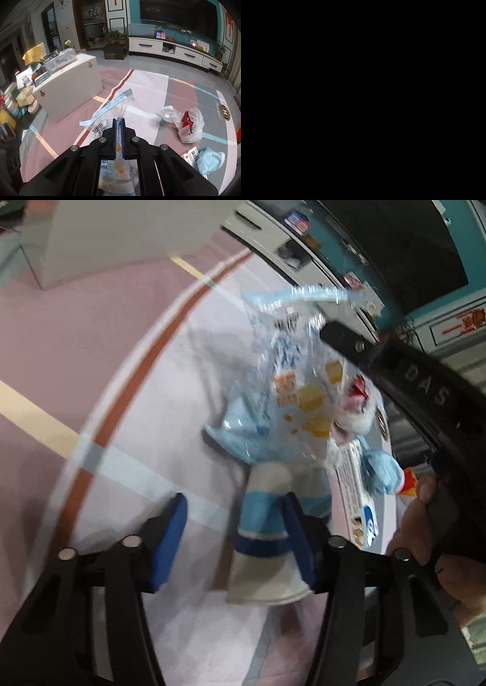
Question: What is the depth value of the patterned rug at [150, 90] (cm)? Digits only.
Answer: 28.7

Question: What is the depth value of the surface at [118, 23] (cm)? Digits only.
Answer: 146.6

Question: What is the depth value of the white box at [67, 87] (cm)? Digits only.
Answer: 20.2

Question: What is the depth value of the white plastic bag at [188, 125] (cm)? Digits only.
Answer: 14.1

Question: What is the depth value of the surface at [102, 61] (cm)? Digits only.
Answer: 157.1

